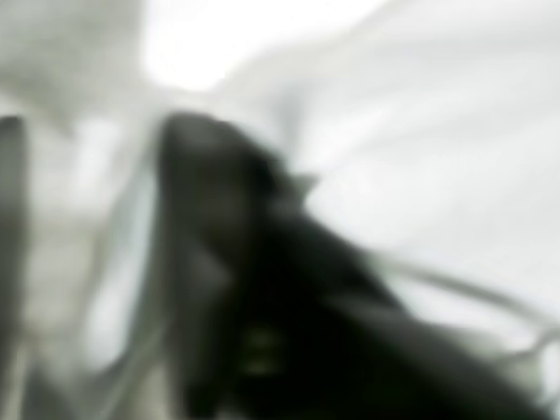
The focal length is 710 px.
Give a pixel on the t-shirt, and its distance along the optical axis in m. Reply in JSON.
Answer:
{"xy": [503, 72], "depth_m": 0.133}

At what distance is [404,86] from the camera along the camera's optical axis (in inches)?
5.23

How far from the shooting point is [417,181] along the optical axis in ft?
0.451

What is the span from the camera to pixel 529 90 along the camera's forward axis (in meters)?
0.134

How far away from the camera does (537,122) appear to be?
0.136m

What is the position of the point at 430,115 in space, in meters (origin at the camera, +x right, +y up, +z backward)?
(0.025, 0.017, -0.135)

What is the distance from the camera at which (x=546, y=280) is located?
14.3 centimetres

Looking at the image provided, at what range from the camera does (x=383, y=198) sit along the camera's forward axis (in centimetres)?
13.8

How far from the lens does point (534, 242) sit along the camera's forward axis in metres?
0.141

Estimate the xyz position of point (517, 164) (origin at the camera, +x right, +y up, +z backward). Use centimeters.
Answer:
(4.0, 0.8, -13.8)

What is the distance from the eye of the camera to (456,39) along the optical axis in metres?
0.131
